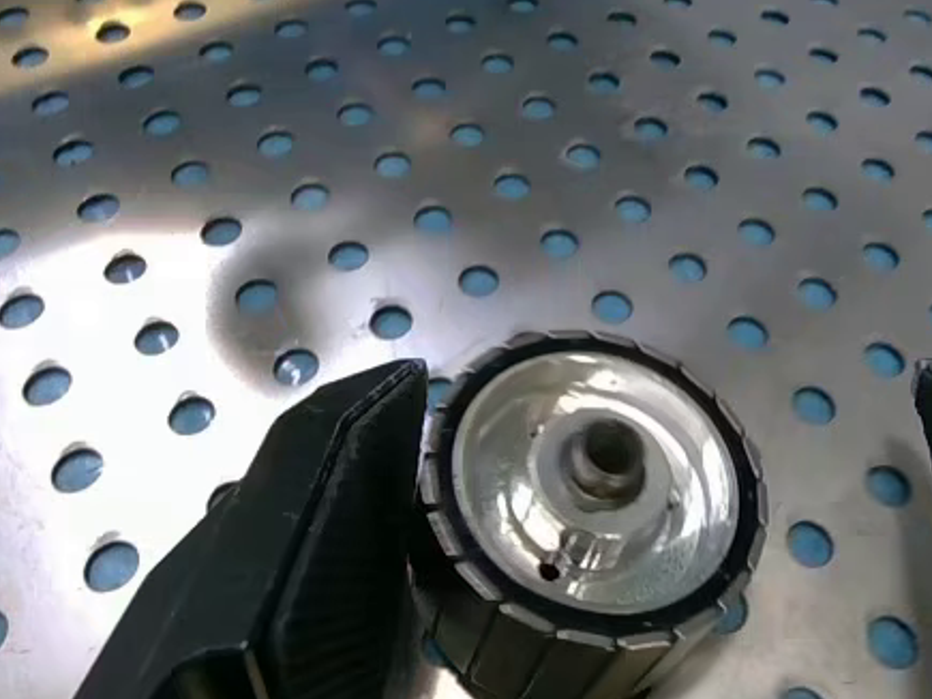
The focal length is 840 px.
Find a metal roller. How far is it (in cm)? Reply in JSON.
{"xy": [590, 526], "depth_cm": 8.3}
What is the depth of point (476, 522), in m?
0.084
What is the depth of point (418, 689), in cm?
9.4
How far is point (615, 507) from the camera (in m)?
0.085
